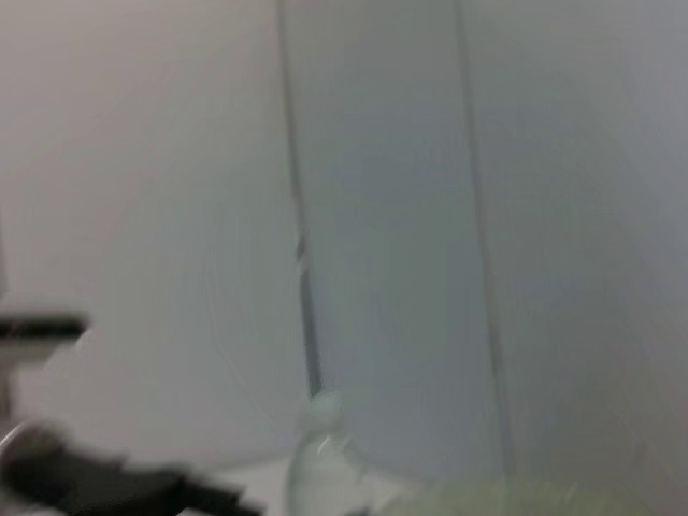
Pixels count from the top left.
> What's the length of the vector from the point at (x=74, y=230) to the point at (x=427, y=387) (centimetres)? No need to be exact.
about 49 centimetres
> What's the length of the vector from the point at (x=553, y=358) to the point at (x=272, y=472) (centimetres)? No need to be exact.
about 47 centimetres
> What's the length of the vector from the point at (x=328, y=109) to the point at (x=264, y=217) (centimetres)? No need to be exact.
about 19 centimetres
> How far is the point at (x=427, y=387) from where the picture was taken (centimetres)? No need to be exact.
about 77 centimetres
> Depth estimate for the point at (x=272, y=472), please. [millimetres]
about 901 millimetres
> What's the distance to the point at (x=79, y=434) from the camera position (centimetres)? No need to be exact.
about 85 centimetres
